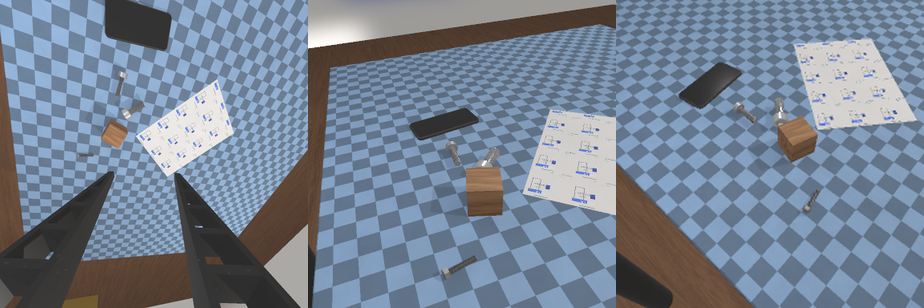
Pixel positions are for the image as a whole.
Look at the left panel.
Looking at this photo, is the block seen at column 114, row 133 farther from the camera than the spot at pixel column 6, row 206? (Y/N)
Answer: N
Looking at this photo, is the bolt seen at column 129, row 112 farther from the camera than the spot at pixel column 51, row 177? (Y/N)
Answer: N
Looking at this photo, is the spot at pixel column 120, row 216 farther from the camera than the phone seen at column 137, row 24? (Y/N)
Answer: Y
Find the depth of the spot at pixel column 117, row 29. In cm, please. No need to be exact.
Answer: Roughly 32cm from the viewpoint.
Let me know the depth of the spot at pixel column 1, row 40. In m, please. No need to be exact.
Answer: About 0.29m from the camera.
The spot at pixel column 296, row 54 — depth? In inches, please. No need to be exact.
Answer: Around 17in.
